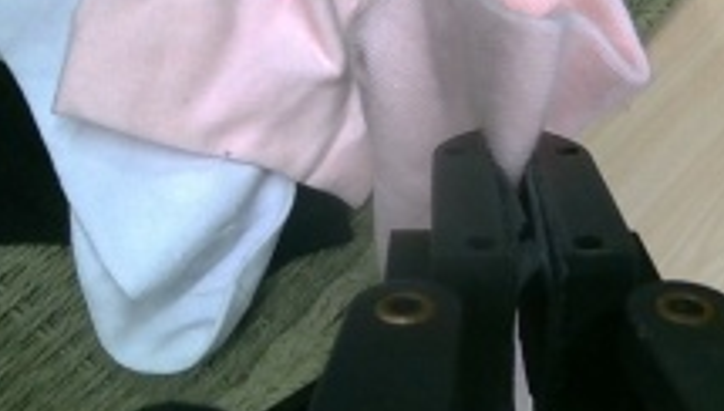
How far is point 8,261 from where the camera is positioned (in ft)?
0.931

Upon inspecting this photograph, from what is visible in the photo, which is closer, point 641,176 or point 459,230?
point 459,230

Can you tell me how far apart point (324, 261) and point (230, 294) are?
0.152ft

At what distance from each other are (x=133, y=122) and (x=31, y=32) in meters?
0.052

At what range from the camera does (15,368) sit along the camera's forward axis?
0.927ft

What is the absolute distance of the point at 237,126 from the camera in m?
0.265

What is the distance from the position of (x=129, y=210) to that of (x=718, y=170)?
26.5 cm

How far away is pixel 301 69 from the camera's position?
0.270m

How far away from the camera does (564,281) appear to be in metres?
0.078

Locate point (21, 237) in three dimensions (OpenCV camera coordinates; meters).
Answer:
(-0.123, 0.011, 0.281)

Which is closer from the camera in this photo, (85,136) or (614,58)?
(614,58)

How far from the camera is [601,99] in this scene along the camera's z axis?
0.389 ft

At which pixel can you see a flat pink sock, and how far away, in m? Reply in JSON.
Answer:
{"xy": [200, 52], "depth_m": 0.261}

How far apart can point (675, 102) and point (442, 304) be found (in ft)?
1.010

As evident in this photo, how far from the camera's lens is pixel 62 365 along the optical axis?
284 mm

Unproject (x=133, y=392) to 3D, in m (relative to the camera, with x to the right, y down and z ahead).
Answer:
(-0.084, 0.069, 0.288)

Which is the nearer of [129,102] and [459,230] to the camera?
[459,230]

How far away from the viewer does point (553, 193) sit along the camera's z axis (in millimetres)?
91
